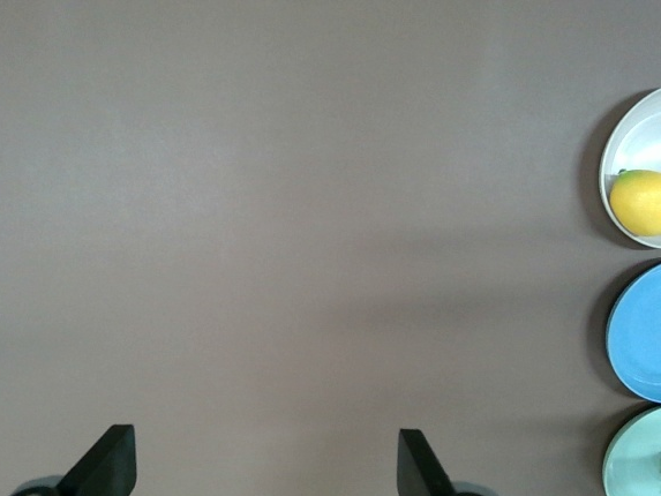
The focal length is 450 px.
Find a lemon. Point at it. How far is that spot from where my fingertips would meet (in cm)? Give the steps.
Where the fingertips would meet: at (267, 450), depth: about 16.4 cm
Lemon: at (636, 189), depth: about 53.5 cm
Ahead = object depth - fingertip depth = 53.5 - 16.4 = 37.1 cm
Right of the fingertips: about 42.2 cm
Down from the fingertips: about -17.4 cm
Distance = sqrt(ahead^2 + right^2 + down^2) = sqrt(37.1^2 + 42.2^2 + (-17.4)^2) = 58.8 cm
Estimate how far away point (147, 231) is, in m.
0.563
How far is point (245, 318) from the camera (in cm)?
58.3
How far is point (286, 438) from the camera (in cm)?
61.0
